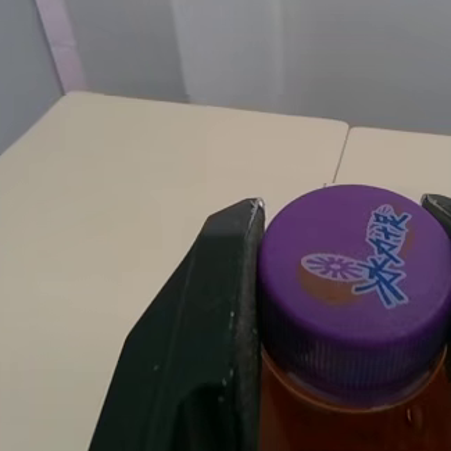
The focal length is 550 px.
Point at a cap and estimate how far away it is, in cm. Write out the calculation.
Pixel: (358, 278)
Endpoints: (327, 397), (378, 188)
Size in the image = sqrt((378 - 327)^2 + (397 - 188)^2) = 215 px
Physical size ≈ 3.2 cm
Distance = focal length * physical size / size in the image = 550 * 3.2 / 215 = 8.2 cm
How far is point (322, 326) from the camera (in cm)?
7.1
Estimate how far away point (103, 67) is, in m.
0.836
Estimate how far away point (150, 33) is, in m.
0.765
